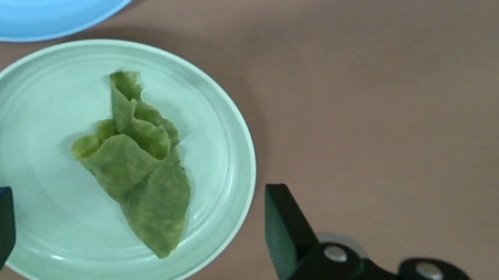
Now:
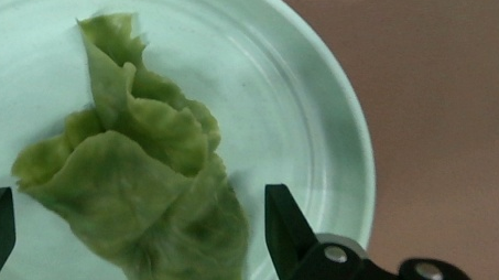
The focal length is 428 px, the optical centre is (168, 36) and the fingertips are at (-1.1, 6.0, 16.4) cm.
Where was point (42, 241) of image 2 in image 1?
[77, 188]
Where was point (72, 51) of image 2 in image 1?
[103, 88]
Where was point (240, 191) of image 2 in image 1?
[188, 169]
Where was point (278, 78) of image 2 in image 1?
[212, 112]
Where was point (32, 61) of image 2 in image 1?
[81, 91]
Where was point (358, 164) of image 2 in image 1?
[249, 162]
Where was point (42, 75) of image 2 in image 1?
[86, 99]
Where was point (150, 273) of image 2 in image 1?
[134, 208]
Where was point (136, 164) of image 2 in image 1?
[133, 151]
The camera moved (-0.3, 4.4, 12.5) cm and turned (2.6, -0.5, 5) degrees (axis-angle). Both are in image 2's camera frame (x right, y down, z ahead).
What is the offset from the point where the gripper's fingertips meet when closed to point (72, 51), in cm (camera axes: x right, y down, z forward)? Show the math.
In image 1: (103, 88)
Lens distortion: small
Without the rotation = (103, 88) rotated by (-2.6, 0.5, -5) degrees = (112, 113)
Shift in y = 113 - 51 = 62 px
Pixels from centre = 113 - 36 = 77 px
Depth = (focal length × move down - pixels from centre × move ahead) / shift = (428 × 4.4 - 77 × 12.5) / 62 = (1883.2 - 962.5) / 62 = 920.7 / 62 = 14.9 cm
Right of the camera = (x - centre x) × depth / focal length = (72 - 168) × 14.9 / 428 = -3.3 cm
Down from the camera = (y - centre y) × depth / focal length = (51 - 36) × 14.9 / 428 = 0.5 cm
Offset = (right, down, depth) - fingertips = (-3.3, 0.5, 14.9) - (-1.1, 6.0, 16.4) = (-2.2, -5.5, -1.5) cm
Is that point where the fingertips would close? no
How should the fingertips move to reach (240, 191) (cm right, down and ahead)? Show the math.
In image 1: (188, 169)
Lens distortion: small, but there's too little parallax to triangulate reliably
Depth ≈ 16.4 cm
Right of the camera = (x - centre x) × depth / focal length = (240 - 168) × 16.4 / 428 = 2.8 cm
Down from the camera = (y - centre y) × depth / focal length = (191 - 36) × 16.4 / 428 = 5.9 cm
Offset = (right, down, depth) - fingertips = (2.8, 5.9, 16.4) - (-1.1, 6.0, 16.4) = (3.9, -0.1, 0.0) cm
Is that point where the fingertips would close? maybe
